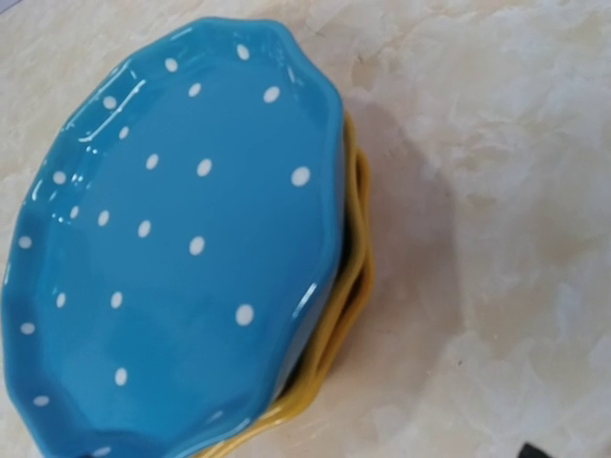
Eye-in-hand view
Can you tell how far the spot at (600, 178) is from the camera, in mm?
Approx. 180mm.
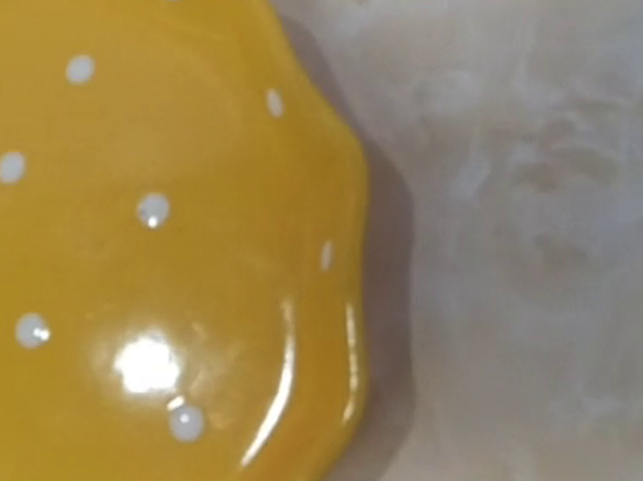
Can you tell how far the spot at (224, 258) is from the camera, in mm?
Approx. 193mm.
